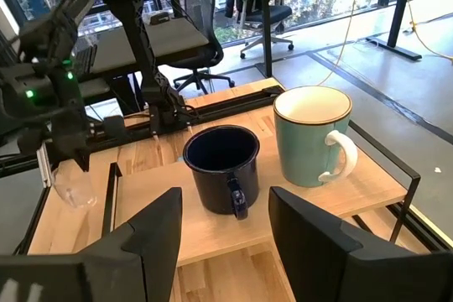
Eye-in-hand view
- Mirror this picture across its horizontal midline: is the teal mug at (x=312, y=107) now left or right of centre?
- Right.
- If the teal mug at (x=312, y=107) slid steadily leftward across the picture while the black mug at (x=221, y=150) stayed put, would their side-to-side gap shrink at first?
- Yes.
